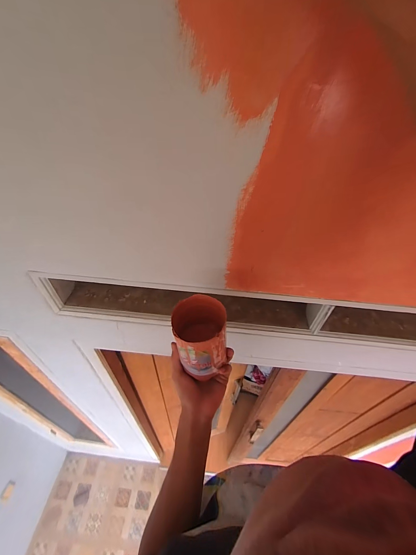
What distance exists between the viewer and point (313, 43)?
23.4 centimetres

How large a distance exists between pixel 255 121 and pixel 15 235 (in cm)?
50.6

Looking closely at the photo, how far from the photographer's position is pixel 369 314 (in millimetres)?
621

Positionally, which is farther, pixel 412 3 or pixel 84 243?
pixel 84 243

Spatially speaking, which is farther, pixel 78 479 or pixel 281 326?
pixel 78 479

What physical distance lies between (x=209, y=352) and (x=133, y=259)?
0.347m

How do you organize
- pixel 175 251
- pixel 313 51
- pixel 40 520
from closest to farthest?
pixel 313 51 < pixel 175 251 < pixel 40 520

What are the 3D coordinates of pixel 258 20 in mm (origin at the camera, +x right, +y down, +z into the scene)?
(47, -237, 227)

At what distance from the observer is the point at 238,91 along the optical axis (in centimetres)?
26.9

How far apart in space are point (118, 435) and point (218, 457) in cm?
97.8

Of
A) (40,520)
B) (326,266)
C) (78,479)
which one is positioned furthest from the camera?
(78,479)

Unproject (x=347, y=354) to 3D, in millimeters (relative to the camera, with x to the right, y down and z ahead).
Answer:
(384, 212, 675)

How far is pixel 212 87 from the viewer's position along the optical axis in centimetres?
27.1

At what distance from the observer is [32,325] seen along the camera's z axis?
0.730 m

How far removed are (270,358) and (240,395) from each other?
6.327 ft

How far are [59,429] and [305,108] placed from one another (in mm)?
2255

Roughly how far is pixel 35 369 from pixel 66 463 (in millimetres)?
1857

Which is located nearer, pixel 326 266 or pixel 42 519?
pixel 326 266

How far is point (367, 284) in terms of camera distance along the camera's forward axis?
474 mm

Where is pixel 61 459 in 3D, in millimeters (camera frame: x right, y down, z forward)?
(-1235, 1535, 2072)

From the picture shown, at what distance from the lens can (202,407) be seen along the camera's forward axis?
1.394 ft

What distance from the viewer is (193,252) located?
2.117 feet

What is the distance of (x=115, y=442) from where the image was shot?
1822mm
